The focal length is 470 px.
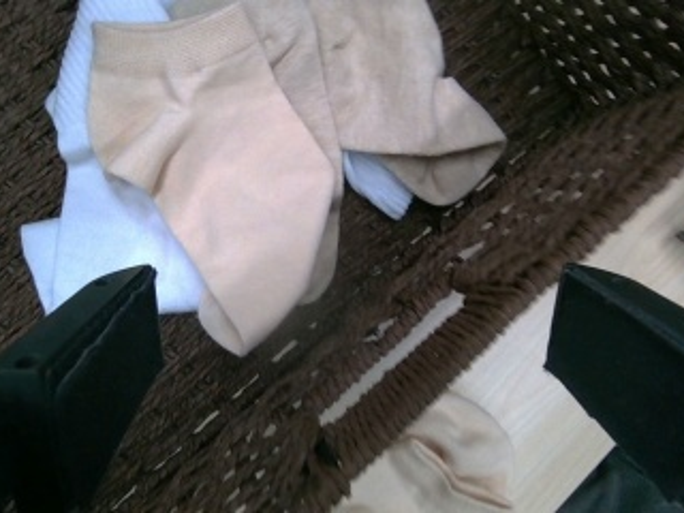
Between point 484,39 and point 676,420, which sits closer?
point 676,420

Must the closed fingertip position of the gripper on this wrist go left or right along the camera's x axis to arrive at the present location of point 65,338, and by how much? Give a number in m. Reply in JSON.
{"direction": "left", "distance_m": 0.042}

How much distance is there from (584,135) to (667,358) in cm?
19.8

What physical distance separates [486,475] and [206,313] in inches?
7.52

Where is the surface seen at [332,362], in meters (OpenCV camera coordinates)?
(-0.004, 0.045, 0.196)

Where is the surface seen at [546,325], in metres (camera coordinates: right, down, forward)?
(0.123, 0.042, 0.289)

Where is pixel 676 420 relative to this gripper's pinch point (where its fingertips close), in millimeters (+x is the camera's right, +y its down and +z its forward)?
(47, 16, -43)

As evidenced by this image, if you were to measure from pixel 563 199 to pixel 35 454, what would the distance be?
193mm

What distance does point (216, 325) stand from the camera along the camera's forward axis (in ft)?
0.642

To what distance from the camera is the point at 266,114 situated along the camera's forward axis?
211 mm

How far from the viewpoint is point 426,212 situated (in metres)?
0.260

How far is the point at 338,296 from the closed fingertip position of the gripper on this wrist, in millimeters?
136

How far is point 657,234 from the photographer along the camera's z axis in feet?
1.021

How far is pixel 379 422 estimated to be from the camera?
0.146 meters

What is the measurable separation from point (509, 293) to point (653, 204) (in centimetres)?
21.2

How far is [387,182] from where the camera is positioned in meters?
0.243

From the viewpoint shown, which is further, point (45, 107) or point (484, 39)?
point (484, 39)

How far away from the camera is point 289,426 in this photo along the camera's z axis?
174mm

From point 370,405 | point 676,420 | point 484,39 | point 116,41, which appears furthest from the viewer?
point 484,39

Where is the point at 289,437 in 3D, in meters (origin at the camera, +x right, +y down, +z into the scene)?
(-0.019, 0.066, 0.168)

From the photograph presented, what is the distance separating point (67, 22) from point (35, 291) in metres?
0.131

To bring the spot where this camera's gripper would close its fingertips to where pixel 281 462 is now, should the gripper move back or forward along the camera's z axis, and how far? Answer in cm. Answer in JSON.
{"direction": "forward", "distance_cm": 4.6}

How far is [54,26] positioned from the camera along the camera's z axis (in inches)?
8.39

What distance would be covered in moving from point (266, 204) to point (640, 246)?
0.245m

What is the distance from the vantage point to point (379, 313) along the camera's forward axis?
20.6cm

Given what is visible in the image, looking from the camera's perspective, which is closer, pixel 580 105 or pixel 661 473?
pixel 661 473

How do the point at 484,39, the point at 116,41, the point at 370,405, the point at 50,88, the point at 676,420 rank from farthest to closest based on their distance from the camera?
the point at 484,39 → the point at 50,88 → the point at 116,41 → the point at 370,405 → the point at 676,420
